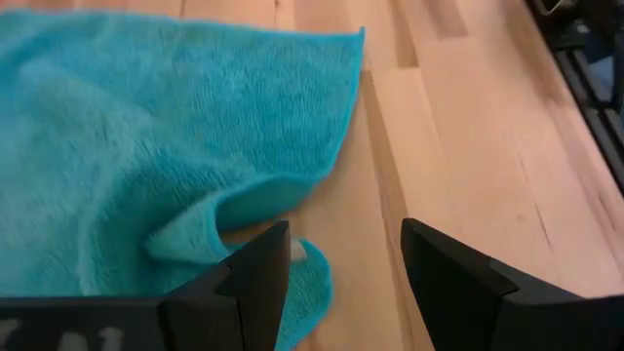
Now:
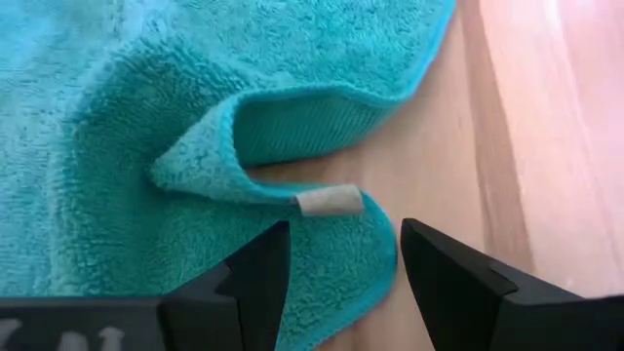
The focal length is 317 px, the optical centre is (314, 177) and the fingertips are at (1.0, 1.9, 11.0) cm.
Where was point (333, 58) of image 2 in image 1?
[274, 138]
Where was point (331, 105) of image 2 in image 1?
[278, 188]
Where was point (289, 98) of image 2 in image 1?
[251, 191]
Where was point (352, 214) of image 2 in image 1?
[299, 260]
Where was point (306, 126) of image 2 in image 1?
[262, 202]
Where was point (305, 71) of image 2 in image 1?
[254, 151]
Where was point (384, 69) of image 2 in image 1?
[312, 145]
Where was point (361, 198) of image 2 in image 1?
[303, 248]
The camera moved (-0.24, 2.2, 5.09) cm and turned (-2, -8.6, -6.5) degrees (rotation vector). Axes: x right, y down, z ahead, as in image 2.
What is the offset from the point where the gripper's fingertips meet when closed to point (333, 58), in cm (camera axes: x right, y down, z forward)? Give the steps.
Match in image 1: (274, 138)
Lens distortion: small
With the camera's turn undone = (274, 138) rotated by (2, 8.6, 6.5) degrees = (327, 125)
Parallax in y = 125 − 58 = 67 px
Pixels from centre = 125 − 177 = -52 px
Depth = (focal length × move down − pixels from centre × move ahead) ÷ parallax = (317 × 2.2 − (-52) × 5.09) ÷ 67 = (697.4 − (-264.68)) ÷ 67 = 962.08 ÷ 67 = 14.4 cm
Right of the camera = (x − centre x) × depth ÷ focal length = (333 − 314) × 14.4 ÷ 317 = 0.9 cm
Down from the camera = (y − centre y) × depth ÷ focal length = (58 − 177) × 14.4 ÷ 317 = -5.4 cm
Offset = (right, down, depth) − fingertips = (0.9, -5.4, 14.4) − (1.0, 1.9, 11.0) = (-0.1, -7.3, 3.4) cm
Between the fingers? no
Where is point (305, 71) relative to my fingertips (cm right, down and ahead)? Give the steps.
Match in image 1: (254, 151)
Lens distortion: small
With the camera's turn undone = (254, 151) rotated by (2, 8.6, 6.5) degrees = (306, 136)
Parallax in y = 136 − 71 = 65 px
Pixels from centre = 136 − 177 = -41 px
Depth = (focal length × move down − pixels from centre × move ahead) ÷ parallax = (317 × 2.2 − (-41) × 5.09) ÷ 65 = (697.4 − (-208.69)) ÷ 65 = 906.09 ÷ 65 = 13.9 cm
Right of the camera = (x − centre x) × depth ÷ focal length = (305 − 314) × 13.9 ÷ 317 = -0.4 cm
Down from the camera = (y − centre y) × depth ÷ focal length = (71 − 177) × 13.9 ÷ 317 = -4.6 cm
Offset = (right, down, depth) − fingertips = (-0.4, -4.6, 13.9) − (1.0, 1.9, 11.0) = (-1.4, -6.5, 2.9) cm
Between the fingers? no
